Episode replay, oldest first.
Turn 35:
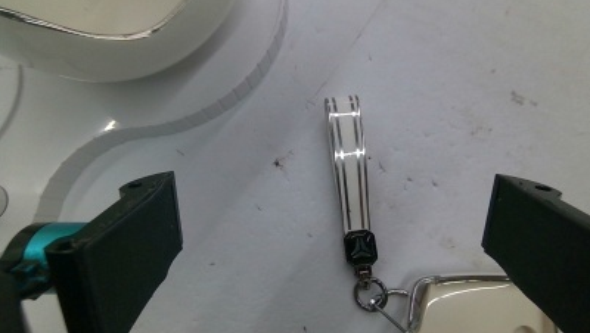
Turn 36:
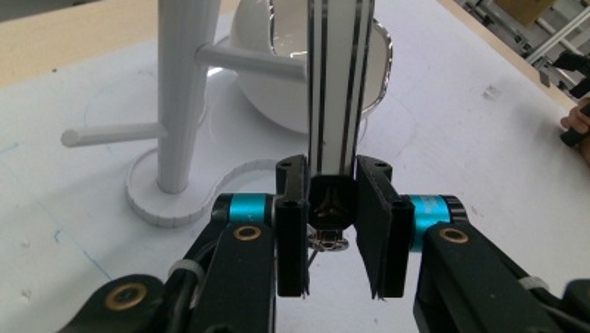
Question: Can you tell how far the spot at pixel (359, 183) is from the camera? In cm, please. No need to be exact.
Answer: 9 centimeters

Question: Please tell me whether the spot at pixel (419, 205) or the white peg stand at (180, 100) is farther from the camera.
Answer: The white peg stand at (180, 100)

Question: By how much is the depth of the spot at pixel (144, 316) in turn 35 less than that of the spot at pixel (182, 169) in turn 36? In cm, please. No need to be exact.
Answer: 3 centimeters

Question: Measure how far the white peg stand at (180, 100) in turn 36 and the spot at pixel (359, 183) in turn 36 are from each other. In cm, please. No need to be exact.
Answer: 9 centimeters

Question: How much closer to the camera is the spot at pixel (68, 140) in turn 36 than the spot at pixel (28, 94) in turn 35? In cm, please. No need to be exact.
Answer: 7 centimeters

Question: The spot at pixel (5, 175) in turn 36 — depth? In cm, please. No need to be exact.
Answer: 20 centimeters

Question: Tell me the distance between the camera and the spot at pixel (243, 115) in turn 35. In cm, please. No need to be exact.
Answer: 19 centimeters

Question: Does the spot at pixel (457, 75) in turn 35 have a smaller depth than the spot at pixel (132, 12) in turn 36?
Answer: Yes

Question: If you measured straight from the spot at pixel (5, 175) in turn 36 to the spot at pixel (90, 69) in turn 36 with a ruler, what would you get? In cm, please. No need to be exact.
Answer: 10 centimeters

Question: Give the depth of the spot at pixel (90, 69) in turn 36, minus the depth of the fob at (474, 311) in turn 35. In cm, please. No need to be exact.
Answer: 10 centimeters

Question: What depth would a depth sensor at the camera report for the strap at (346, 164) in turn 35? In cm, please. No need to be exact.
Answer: 17 centimeters

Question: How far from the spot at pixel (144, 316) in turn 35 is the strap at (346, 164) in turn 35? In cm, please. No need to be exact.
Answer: 13 centimeters

